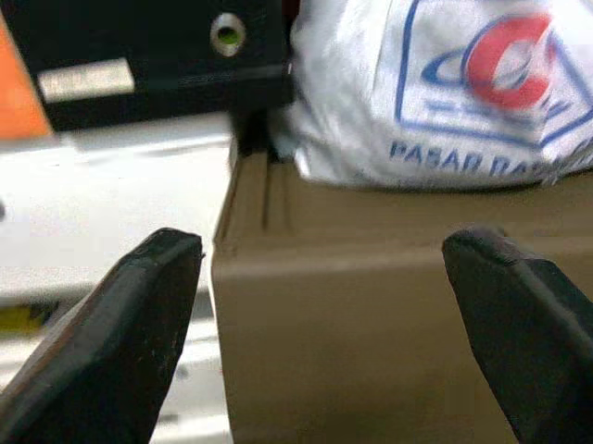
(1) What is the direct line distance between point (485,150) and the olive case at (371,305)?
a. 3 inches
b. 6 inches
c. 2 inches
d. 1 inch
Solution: b. 6 inches
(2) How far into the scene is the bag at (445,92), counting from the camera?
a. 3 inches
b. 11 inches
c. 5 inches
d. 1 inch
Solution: b. 11 inches
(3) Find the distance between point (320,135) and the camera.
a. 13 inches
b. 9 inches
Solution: a. 13 inches
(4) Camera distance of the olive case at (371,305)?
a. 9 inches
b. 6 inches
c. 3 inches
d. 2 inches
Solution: a. 9 inches
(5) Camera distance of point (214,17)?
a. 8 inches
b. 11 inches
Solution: b. 11 inches
